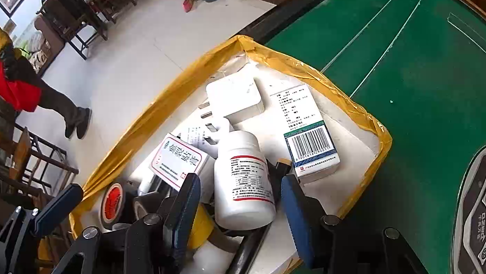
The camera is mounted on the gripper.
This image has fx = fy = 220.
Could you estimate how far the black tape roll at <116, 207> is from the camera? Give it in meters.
Approximately 0.170 m.
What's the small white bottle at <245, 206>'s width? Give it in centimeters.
3.3 cm or so.
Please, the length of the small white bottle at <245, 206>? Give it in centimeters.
About 6.7 cm, I think.
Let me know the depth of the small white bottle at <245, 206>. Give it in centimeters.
11.3 cm from the camera.
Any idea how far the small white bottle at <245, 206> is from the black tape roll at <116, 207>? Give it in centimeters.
About 13.7 cm, straight-line.
